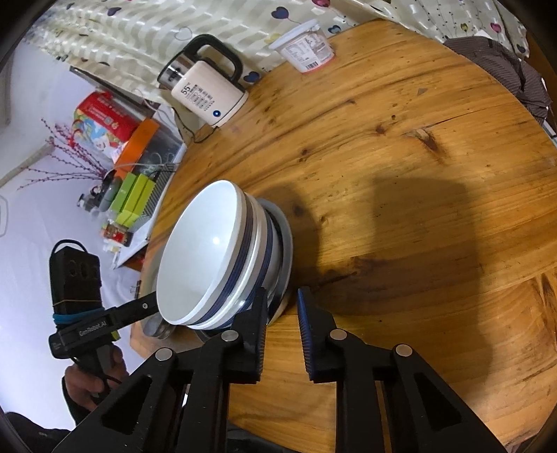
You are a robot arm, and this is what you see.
Work out how far the kettle at (205, 94) is from the camera's viewpoint. Answer in mm. Leave out the unit.
449
I'm wondering how far the point at (399, 280) is from the kettle at (205, 94). Answer in mm. Leave out the unit.
561
Which one is deeper in the image, the point at (253, 138) or the point at (399, 280)?
point at (253, 138)
The point at (299, 201) and the point at (251, 167): which is further from the camera?
point at (251, 167)
Looking at this photo, is the point at (285, 382) farther from the camera than the point at (199, 107)? (yes/no)
no
